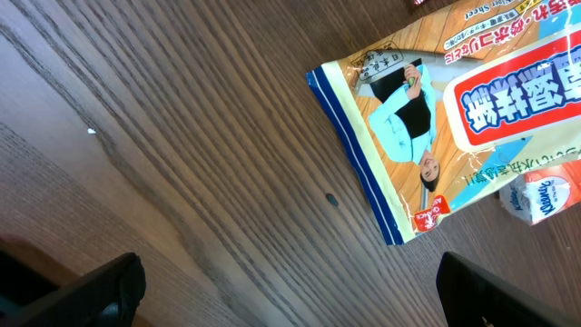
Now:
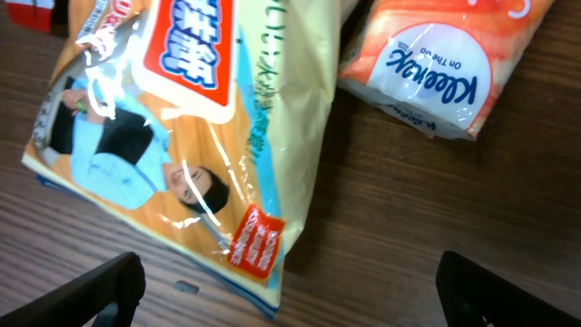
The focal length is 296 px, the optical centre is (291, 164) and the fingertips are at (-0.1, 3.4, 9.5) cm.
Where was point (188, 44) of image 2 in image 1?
[485, 102]
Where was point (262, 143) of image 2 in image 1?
[482, 180]
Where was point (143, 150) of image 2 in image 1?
[420, 134]
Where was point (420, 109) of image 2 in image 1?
[529, 205]
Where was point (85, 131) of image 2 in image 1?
[400, 96]
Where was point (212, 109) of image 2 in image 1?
[463, 140]
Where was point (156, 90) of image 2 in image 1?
[447, 105]
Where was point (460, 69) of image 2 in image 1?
[555, 202]
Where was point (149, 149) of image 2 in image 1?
[423, 135]
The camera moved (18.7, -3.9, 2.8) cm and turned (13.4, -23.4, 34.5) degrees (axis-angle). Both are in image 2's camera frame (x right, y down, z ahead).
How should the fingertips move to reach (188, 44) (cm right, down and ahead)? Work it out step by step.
Same point in image 1: (485, 102)
Lens distortion: small
Corrected for the turn = (485, 102) rotated by (-13.4, 23.4, -34.5) degrees = (609, -14)
Shift in x = 609 - 188 = 421 px
Pixels from centre = 609 - 291 = 318 px
Depth = (focal length * move right - pixels from centre * move ahead) / shift = (296 * 18.7 - 318 * 2.8) / 421 = (5535.2 - 890.4) / 421 = 4644.8 / 421 = 11.0 cm
Right of the camera = (x - centre x) * depth / focal length = (188 - 291) * 11.0 / 296 = -3.8 cm
Down from the camera = (y - centre y) * depth / focal length = (44 - 164) * 11.0 / 296 = -4.5 cm
From the fingertips = (right, down, depth) - fingertips = (-3.8, -4.5, 11.0) - (-0.1, 3.4, 9.5) = (-3.7, -7.9, 1.5) cm
Between the fingers? no
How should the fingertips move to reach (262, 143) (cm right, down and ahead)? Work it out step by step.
Same point in image 1: (482, 180)
Lens distortion: small
Corrected for the turn = (482, 180) rotated by (-13.4, 23.4, -34.5) degrees = (702, 58)
Shift in x = 702 - 262 = 440 px
Pixels from centre = 702 - 291 = 411 px
Depth = (focal length * move right - pixels from centre * move ahead) / shift = (296 * 18.7 - 411 * 2.8) / 440 = (5535.2 - 1150.8) / 440 = 4384.4 / 440 = 10.0 cm
Right of the camera = (x - centre x) * depth / focal length = (262 - 291) * 10.0 / 296 = -1.0 cm
Down from the camera = (y - centre y) * depth / focal length = (143 - 164) * 10.0 / 296 = -0.7 cm
From the fingertips = (right, down, depth) - fingertips = (-1.0, -0.7, 10.0) - (-0.1, 3.4, 9.5) = (-0.9, -4.1, 0.5) cm
Between the fingers? no
